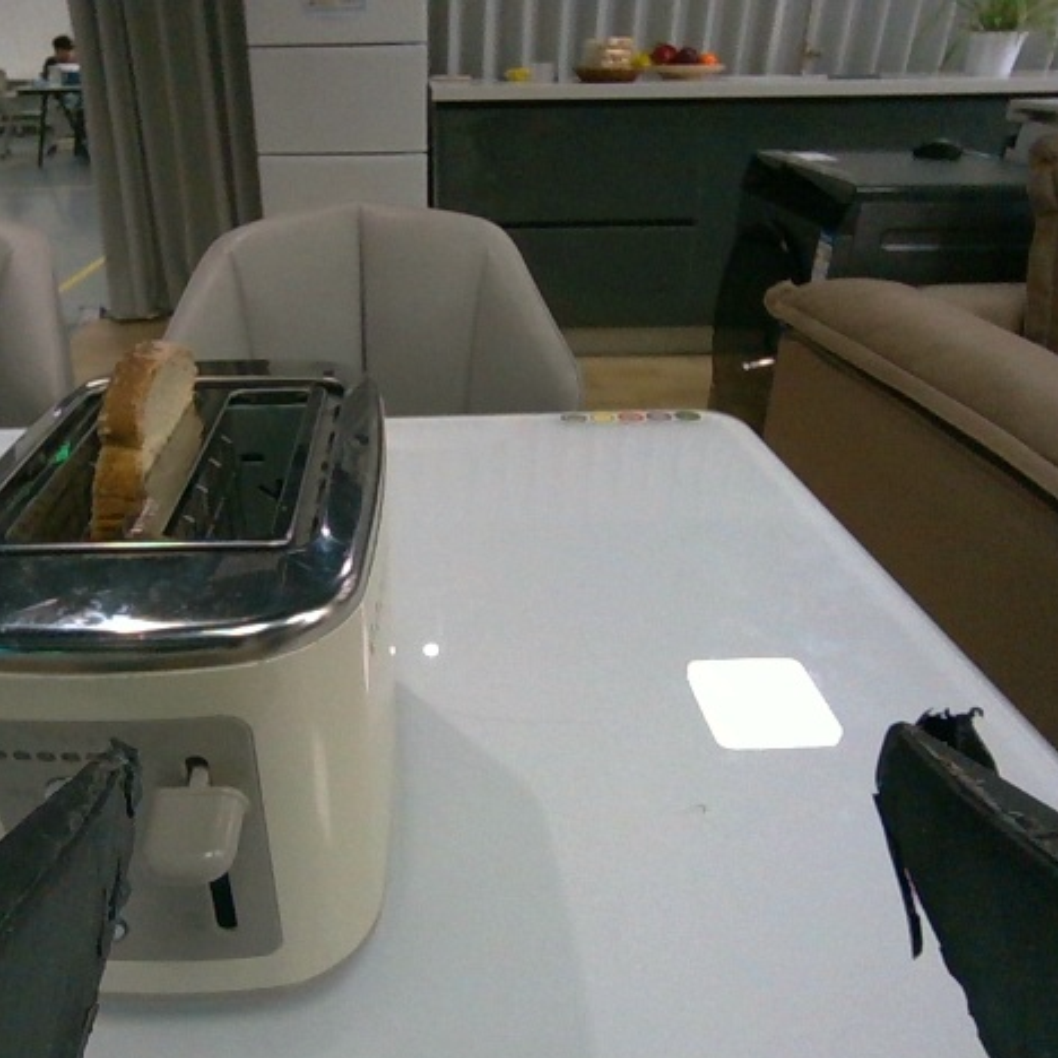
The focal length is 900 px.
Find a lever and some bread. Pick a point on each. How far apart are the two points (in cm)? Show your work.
Lever: at (197, 826), depth: about 25.3 cm
Bread: at (141, 432), depth: about 32.8 cm
Difference across the image: about 12.7 cm
Depth difference = 32.8 - 25.3 = 7.5 cm
Straight-line distance = sqrt(difference across the image^2 + depth difference^2) = sqrt(12.7^2 + 7.5^2) = 14.7 cm
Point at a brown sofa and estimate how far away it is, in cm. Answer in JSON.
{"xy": [961, 385], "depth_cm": 116.9}
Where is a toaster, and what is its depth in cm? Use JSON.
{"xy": [159, 681], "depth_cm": 25.3}
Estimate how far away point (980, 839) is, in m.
0.083
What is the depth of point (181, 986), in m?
0.322
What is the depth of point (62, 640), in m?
0.250
